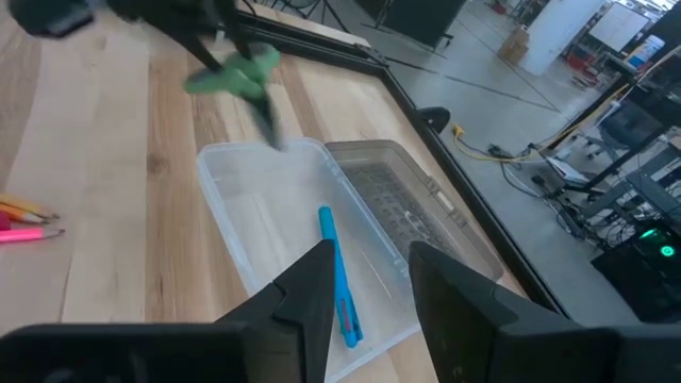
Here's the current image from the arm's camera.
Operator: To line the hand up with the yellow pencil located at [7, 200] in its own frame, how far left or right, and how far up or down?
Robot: The gripper should go 0.24 meters to the left and 0.03 meters down.
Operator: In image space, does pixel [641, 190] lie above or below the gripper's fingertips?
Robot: Pixel [641, 190] appears above the gripper's fingertips in the photo.
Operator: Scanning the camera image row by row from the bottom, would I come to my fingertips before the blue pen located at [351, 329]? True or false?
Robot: False.
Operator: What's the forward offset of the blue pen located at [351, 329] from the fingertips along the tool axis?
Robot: Approximately 0.11 meters.
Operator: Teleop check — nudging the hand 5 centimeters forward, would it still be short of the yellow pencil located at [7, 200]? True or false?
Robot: true
